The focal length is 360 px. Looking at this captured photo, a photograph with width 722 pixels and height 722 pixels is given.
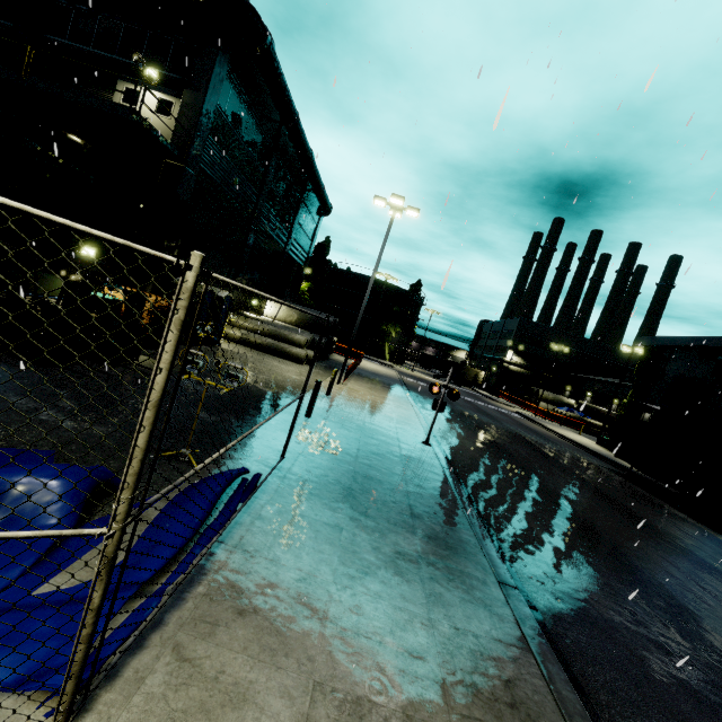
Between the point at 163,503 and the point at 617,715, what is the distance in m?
6.02

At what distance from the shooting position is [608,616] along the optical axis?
6.13 meters

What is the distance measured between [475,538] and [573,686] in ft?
8.46

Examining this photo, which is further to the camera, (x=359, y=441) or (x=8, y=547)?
(x=359, y=441)

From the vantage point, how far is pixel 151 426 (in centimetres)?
211

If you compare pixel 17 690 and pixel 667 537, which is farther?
pixel 667 537

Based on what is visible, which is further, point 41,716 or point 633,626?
point 633,626

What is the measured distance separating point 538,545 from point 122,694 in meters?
8.08

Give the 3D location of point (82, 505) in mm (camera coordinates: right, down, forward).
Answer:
(-3126, 1630, 4059)

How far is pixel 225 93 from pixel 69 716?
21.3m

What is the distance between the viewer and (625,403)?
107 ft

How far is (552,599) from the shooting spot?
6078 mm

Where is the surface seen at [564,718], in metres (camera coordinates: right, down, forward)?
(2.00, 3.51, 3.55)

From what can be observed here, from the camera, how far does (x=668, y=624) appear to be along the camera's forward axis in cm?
652

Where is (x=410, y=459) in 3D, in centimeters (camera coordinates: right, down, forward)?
(140, 282, 1030)

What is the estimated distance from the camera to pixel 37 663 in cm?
253

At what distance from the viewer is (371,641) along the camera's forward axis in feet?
12.2

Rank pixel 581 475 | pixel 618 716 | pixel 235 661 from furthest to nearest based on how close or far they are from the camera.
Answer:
1. pixel 581 475
2. pixel 618 716
3. pixel 235 661

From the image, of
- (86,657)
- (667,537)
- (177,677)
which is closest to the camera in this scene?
(86,657)

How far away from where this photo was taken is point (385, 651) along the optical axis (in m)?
3.64

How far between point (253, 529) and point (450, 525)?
393 cm

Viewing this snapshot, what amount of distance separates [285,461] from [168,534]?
3427 mm

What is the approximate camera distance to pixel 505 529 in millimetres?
8320
